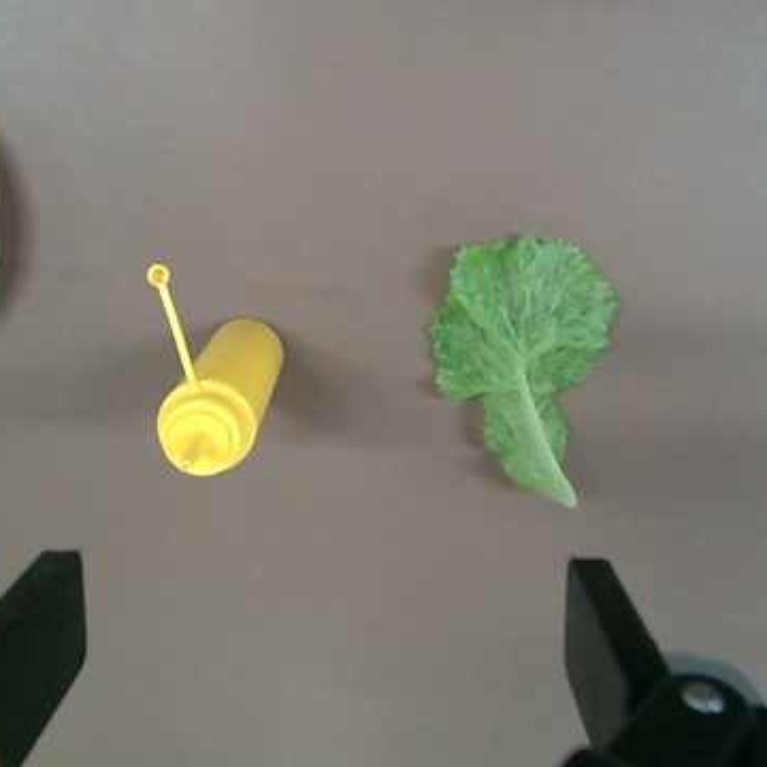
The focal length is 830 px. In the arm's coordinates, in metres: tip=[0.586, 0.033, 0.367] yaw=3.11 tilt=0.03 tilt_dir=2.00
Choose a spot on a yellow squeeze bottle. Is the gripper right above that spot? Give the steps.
Yellow squeeze bottle: pixel (209, 403)
Spot straight below the gripper: (357, 289)
Offset right in the picture: about -0.067 m
Offset up in the picture: about -0.030 m
Picture right, in the arm's axes = (cos(yaw), sin(yaw)) = (cos(3.11), sin(3.11)) = (-1.000, 0.032)
Picture up, in the arm's axes = (-sin(yaw), cos(yaw)) = (-0.032, -1.000)
Move = offset right * picture right + offset up * picture up = -0.067 * (-1.000, 0.032) + (-0.030) * (-0.032, -1.000) = (0.068, 0.028) m
New position = tip + move = (0.586, 0.033) + (0.068, 0.028) = (0.654, 0.061) m
Length of the move = sqrt(0.068^2 + 0.028^2) = 0.074 m
Lined up (within 0.02 m)? 0.074 >= 0.02, so no
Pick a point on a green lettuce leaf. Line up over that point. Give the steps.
Green lettuce leaf: pixel (520, 348)
Spot straight below the gripper: (357, 289)
Offset right in the picture: about 0.101 m
Offset up in the picture: about -0.035 m
Picture right, in the arm's axes = (cos(yaw), sin(yaw)) = (cos(3.11), sin(3.11)) = (-1.000, 0.032)
Picture up, in the arm's axes = (-sin(yaw), cos(yaw)) = (-0.032, -1.000)
Move = offset right * picture right + offset up * picture up = 0.101 * (-1.000, 0.032) + (-0.035) * (-0.032, -1.000) = (-0.100, 0.038) m
New position = tip + move = (0.586, 0.033) + (-0.100, 0.038) = (0.486, 0.071) m
Length of the move = sqrt((-0.100)^2 + 0.038^2) = 0.107 m
Lined up already (within 0.02 m)? 0.107 >= 0.02, so no
